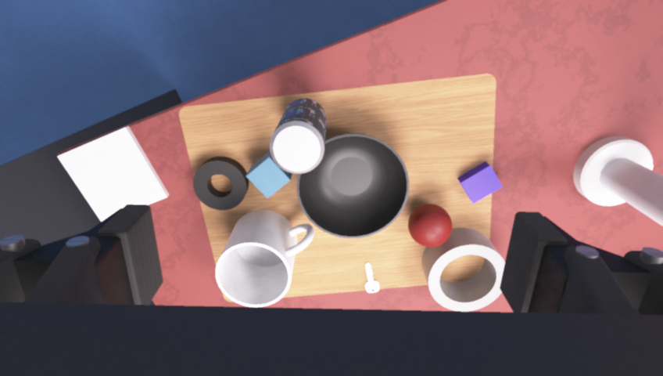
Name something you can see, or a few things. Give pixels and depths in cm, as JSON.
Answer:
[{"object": "cube", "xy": [267, 175], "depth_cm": 51.1}, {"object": "can", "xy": [299, 136], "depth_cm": 39.5}, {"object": "mug", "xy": [259, 265], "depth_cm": 60.0}, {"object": "bowl", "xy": [354, 186], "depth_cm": 55.4}, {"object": "block", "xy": [479, 182], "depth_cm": 53.6}, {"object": "ball", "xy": [430, 225], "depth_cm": 52.0}]

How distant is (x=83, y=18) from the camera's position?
1284mm

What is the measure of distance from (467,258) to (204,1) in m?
1.11

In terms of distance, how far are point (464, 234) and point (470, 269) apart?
7.5 cm

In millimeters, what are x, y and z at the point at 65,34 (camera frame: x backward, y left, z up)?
(-1301, 832, 480)

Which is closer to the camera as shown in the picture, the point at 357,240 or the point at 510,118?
the point at 510,118

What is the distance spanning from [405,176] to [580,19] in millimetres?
269

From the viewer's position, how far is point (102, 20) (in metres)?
1.29

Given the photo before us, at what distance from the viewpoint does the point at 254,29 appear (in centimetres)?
129.5

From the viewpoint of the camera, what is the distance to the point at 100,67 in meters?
1.34

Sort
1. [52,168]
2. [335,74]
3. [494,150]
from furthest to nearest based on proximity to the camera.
1. [52,168]
2. [494,150]
3. [335,74]

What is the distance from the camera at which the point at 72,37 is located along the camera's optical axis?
1.30 meters

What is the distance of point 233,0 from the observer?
1.26 meters

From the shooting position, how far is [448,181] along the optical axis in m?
0.56

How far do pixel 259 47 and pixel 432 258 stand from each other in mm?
995

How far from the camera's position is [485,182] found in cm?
53.6

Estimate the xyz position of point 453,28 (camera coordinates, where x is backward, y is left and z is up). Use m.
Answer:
(-0.485, -0.142, 0.185)

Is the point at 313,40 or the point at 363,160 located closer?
the point at 363,160
